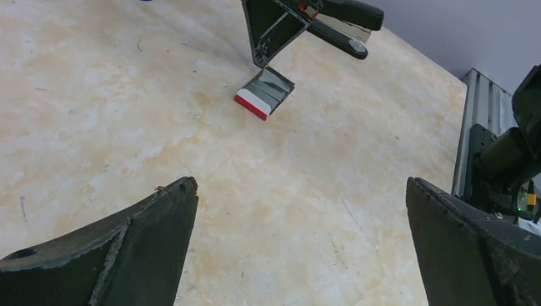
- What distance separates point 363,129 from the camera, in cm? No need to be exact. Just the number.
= 42
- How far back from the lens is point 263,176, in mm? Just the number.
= 321
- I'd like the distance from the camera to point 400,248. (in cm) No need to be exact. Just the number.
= 33
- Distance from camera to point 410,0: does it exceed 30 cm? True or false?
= true
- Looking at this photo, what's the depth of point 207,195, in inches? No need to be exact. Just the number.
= 11
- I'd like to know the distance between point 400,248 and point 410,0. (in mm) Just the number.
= 534
